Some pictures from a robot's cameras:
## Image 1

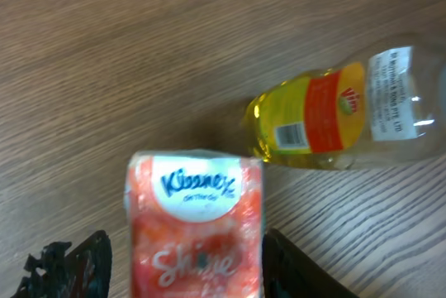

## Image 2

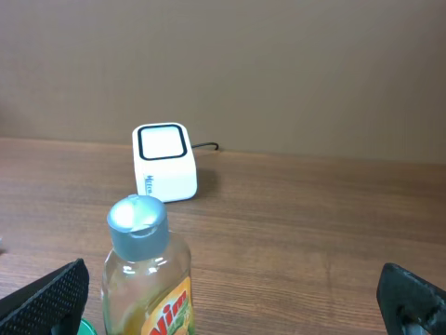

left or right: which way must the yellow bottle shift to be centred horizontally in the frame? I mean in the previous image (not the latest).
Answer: left
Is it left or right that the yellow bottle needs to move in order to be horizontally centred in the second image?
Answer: right
